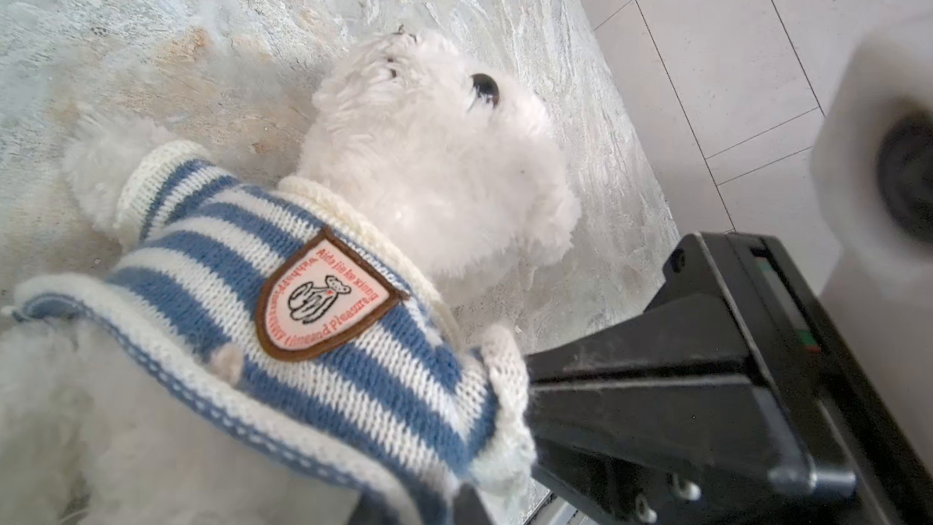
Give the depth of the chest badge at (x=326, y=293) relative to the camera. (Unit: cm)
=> 11.5 cm
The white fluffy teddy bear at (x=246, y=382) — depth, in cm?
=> 10.2 cm
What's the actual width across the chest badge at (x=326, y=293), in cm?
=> 3.4 cm
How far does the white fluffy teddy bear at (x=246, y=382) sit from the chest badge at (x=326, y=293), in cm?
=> 2.8 cm
